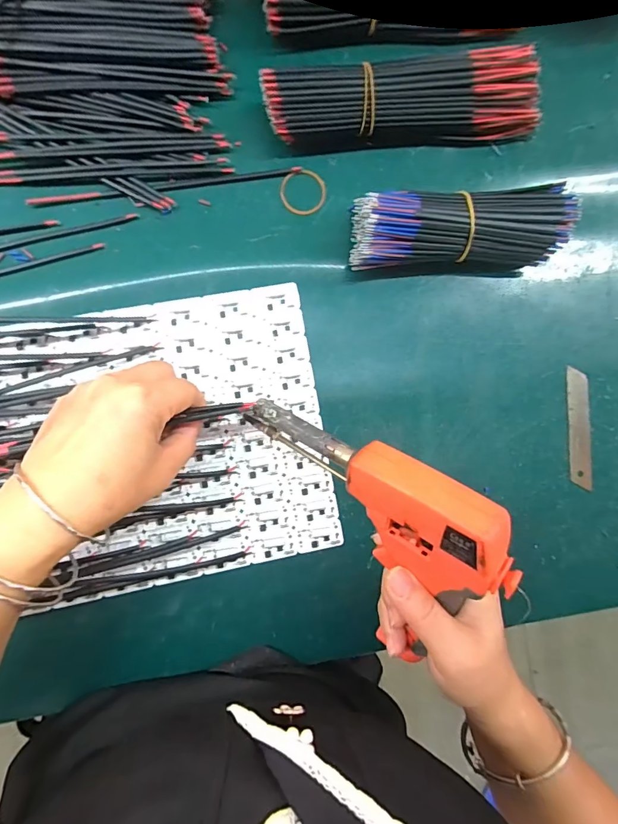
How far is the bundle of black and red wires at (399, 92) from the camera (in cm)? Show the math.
Edges: (266, 115), (539, 88)
True size ~ 19.5 cm
Apparent size = sqrt((539 - 266)**2 + (115 - 88)**2) = 274 px
Focal length ~ 430 px
Distance from the camera = focal length * true size / apparent size = 430 * 19.5 / 274 = 30.6 cm
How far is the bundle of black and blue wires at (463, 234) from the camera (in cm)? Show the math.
Edges: (350, 231), (578, 219)
True size ~ 16.2 cm
Apparent size = sqrt((578 - 350)**2 + (231 - 219)**2) = 228 px
Distance from the camera = focal length * true size / apparent size = 430 * 16.2 / 228 = 30.6 cm
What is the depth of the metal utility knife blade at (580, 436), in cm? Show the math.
Edges: (577, 369), (581, 488)
True size ~ 9.5 cm
Apparent size = sqrt((581 - 577)**2 + (488 - 369)**2) = 119 px
Distance from the camera = focal length * true size / apparent size = 430 * 9.5 / 119 = 34.3 cm
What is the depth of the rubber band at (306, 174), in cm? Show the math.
Edges: (302, 168), (302, 217)
True size ~ 3.6 cm
Apparent size = 217 - 168 = 49 px
Distance from the camera = focal length * true size / apparent size = 430 * 3.6 / 49 = 31.6 cm
